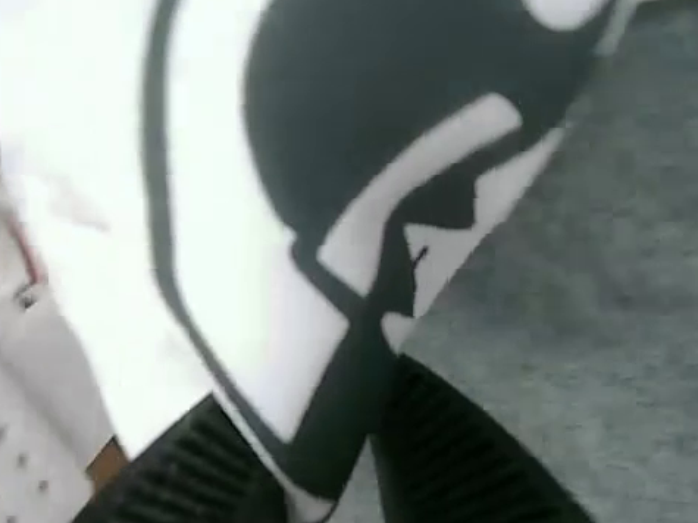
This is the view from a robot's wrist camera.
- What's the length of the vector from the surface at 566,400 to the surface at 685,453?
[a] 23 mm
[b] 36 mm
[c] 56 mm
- b
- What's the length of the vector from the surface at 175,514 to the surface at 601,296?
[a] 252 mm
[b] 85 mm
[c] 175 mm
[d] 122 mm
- d
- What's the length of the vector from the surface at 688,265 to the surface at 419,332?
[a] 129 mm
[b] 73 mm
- b
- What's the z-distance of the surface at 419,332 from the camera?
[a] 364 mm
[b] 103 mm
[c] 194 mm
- c
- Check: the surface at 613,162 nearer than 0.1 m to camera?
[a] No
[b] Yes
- a
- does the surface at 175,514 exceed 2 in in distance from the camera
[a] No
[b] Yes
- b
